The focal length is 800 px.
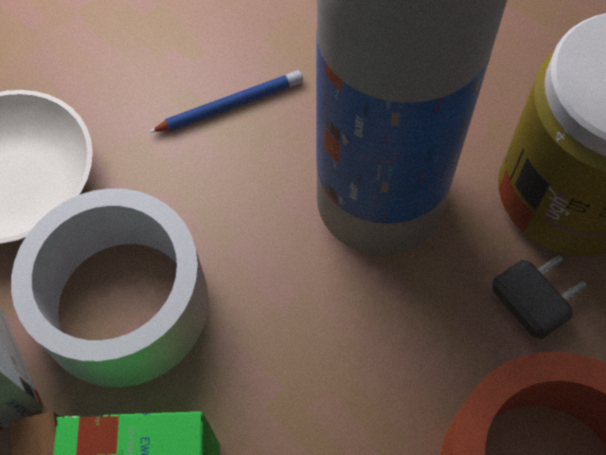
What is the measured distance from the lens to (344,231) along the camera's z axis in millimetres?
453

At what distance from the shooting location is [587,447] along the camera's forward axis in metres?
0.413

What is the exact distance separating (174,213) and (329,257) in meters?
0.096

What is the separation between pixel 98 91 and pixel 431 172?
245mm

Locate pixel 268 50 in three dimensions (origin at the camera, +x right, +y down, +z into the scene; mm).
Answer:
(-23, -118, 531)

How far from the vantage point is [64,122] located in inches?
19.20

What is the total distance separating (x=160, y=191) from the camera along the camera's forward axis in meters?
0.484

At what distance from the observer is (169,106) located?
51.3 cm

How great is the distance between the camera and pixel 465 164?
0.489m

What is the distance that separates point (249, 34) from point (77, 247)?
19.1 centimetres

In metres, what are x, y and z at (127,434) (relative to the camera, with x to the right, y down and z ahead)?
(-0.077, 0.091, 0.346)

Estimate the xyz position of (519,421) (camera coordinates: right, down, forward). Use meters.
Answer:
(0.113, 0.101, 0.420)

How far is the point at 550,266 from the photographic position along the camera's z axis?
44.9 cm

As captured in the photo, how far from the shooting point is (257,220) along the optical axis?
47.5cm

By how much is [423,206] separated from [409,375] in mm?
92

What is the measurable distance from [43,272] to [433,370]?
21.7 cm

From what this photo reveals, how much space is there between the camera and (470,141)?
497 mm

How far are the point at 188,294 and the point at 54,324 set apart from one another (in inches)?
3.33
